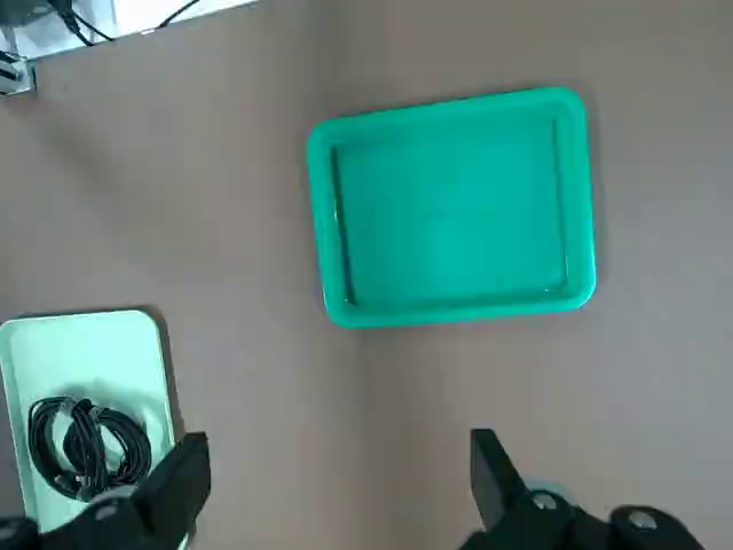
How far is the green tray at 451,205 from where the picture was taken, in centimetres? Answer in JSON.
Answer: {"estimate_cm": 56.7}
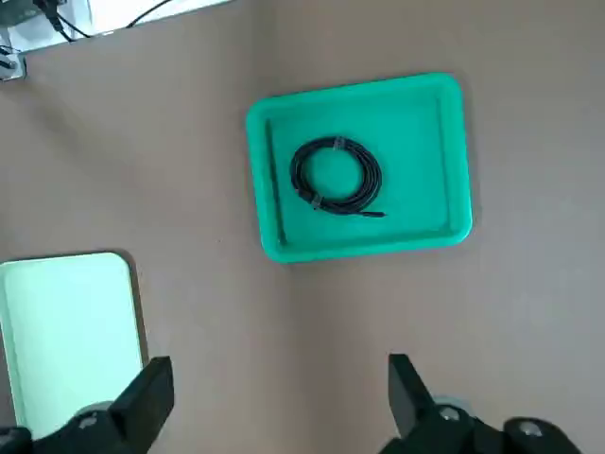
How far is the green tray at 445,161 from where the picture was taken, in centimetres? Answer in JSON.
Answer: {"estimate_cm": 58.5}
